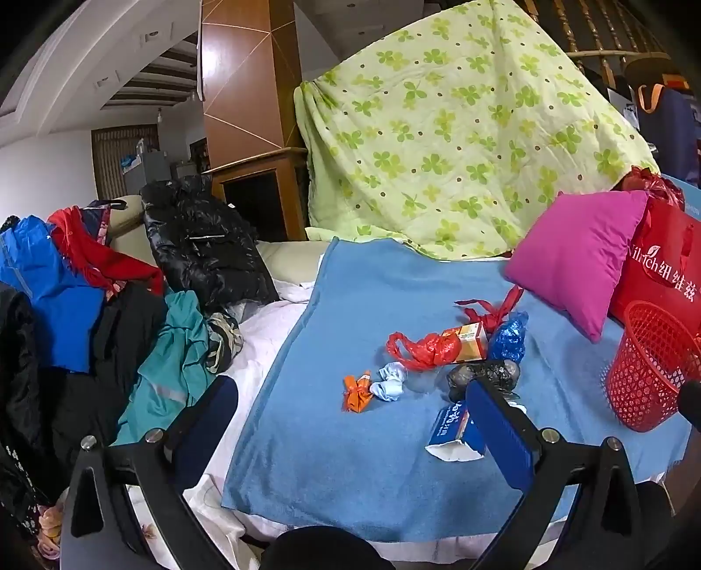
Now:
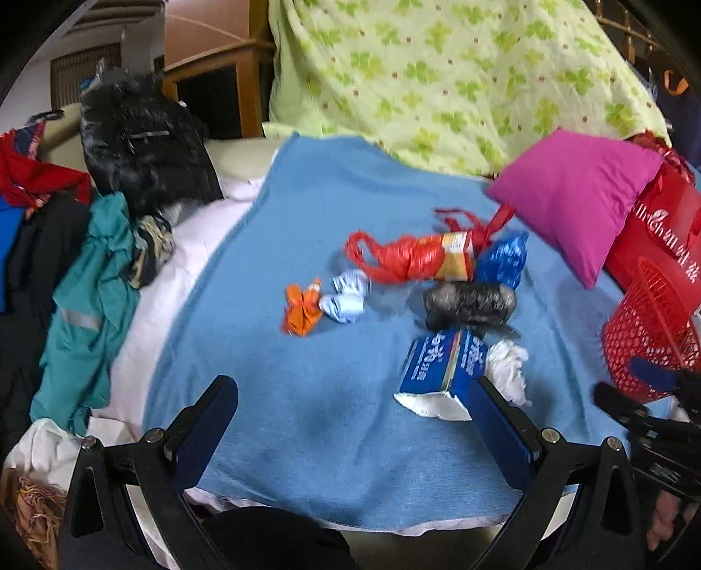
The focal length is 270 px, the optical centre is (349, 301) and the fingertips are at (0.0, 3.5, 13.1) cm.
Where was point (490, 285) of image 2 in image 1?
[497, 361]
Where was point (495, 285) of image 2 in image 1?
[500, 361]
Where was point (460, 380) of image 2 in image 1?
[471, 432]
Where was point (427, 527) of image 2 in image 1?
[455, 547]
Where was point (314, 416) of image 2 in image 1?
[367, 466]
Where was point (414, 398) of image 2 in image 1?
[439, 448]
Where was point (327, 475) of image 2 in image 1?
[377, 506]
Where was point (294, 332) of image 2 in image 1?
[352, 409]
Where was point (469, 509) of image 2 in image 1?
[486, 526]
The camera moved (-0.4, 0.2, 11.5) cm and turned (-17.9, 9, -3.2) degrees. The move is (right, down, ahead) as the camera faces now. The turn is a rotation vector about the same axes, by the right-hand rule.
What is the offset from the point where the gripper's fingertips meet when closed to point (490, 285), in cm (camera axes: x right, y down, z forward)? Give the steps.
Same point in image 1: (497, 361)
Lens distortion: too large to triangulate
Depth by eye ≈ 28.7 cm
Right of the camera ≈ 16.6 cm
Down from the camera ≈ -1.9 cm
Offset = (right, down, depth) - fingertips = (16.6, -1.9, 28.7) - (0.0, 3.5, 13.1) = (16.6, -5.4, 15.6) cm
Between the fingers? no
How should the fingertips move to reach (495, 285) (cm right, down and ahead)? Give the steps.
Same point in image 1: (500, 361)
Lens distortion: too large to triangulate
Depth by eye ≈ 28.4 cm
Right of the camera ≈ 17.1 cm
Down from the camera ≈ -1.8 cm
Offset = (right, down, depth) - fingertips = (17.1, -1.8, 28.4) - (0.0, 3.5, 13.1) = (17.1, -5.3, 15.3) cm
Between the fingers? no
